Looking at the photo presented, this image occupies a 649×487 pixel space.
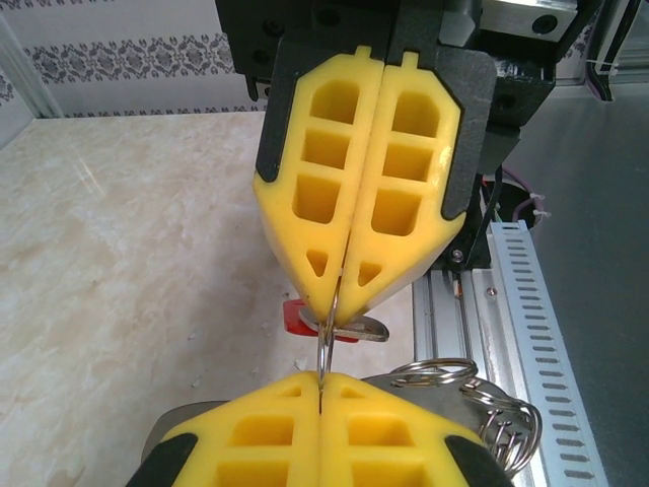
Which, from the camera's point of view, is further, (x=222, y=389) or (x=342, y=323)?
(x=222, y=389)

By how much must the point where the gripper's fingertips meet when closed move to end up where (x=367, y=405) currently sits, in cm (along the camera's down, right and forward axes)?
(-0.5, 0.9, -1.9)

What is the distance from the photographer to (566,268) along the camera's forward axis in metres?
0.400

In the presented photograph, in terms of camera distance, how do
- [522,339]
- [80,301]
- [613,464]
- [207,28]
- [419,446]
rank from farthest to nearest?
[207,28] → [80,301] → [522,339] → [613,464] → [419,446]

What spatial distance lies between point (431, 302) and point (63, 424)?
0.355 meters

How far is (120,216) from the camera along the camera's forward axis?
536 mm

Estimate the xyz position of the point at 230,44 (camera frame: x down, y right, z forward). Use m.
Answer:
(-0.063, -0.027, 0.124)

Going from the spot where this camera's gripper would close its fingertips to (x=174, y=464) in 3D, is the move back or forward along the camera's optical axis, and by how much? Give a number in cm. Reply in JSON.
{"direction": "back", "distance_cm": 3.6}

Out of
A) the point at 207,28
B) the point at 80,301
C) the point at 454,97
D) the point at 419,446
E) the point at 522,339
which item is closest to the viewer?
the point at 419,446

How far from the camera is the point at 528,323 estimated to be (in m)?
0.364

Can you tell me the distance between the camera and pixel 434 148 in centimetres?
9.2

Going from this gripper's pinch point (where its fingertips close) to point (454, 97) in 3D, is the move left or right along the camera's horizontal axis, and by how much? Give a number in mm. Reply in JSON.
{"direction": "right", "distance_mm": 31}

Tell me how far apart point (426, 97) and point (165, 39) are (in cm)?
74.7

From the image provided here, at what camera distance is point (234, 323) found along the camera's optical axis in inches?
15.81

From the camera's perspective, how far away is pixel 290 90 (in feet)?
0.309

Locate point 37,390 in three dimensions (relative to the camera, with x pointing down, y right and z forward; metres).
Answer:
(0.136, -0.266, 0.373)

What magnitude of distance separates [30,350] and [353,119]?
451 mm

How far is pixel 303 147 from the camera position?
0.095 m

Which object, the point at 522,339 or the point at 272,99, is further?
the point at 522,339

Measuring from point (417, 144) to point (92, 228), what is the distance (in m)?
0.540

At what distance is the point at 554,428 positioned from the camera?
1.007ft

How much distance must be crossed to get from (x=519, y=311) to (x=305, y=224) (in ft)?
1.140

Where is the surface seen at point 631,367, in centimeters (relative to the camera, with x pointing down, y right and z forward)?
(10.0, 26.0, 32.7)

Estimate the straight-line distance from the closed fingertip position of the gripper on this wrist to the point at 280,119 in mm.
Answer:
65

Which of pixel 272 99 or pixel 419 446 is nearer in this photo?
pixel 419 446

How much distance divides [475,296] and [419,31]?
33.9cm

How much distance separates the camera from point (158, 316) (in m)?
0.417
